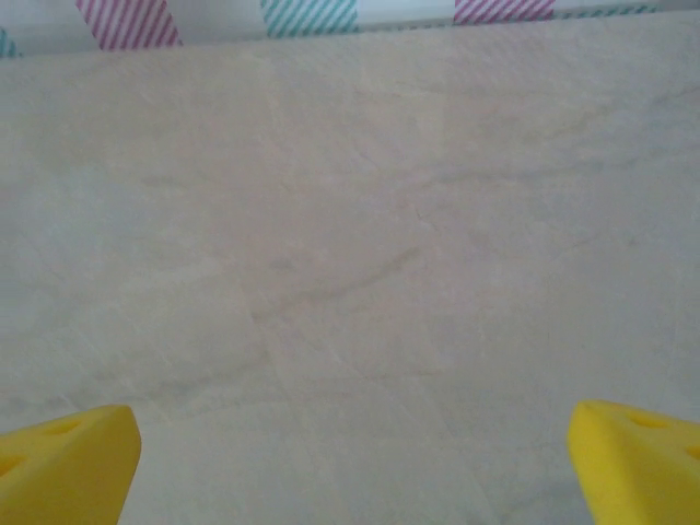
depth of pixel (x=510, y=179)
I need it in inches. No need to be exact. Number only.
10
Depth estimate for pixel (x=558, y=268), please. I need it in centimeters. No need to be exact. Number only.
22
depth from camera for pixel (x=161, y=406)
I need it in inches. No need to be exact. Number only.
8
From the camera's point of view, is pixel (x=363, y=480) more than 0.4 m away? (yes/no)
no
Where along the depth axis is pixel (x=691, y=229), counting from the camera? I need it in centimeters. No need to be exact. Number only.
23
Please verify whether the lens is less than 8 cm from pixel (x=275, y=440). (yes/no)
no
